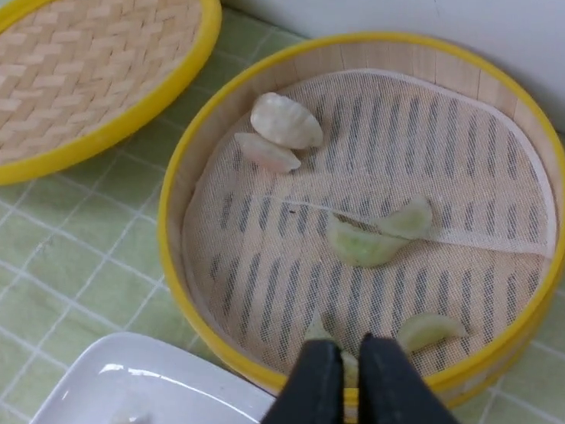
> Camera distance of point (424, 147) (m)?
0.487
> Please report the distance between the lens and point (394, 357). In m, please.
0.105
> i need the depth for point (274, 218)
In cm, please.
48.3
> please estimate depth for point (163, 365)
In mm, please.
458
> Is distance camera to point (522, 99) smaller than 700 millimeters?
Yep.
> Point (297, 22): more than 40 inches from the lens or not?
Nope.
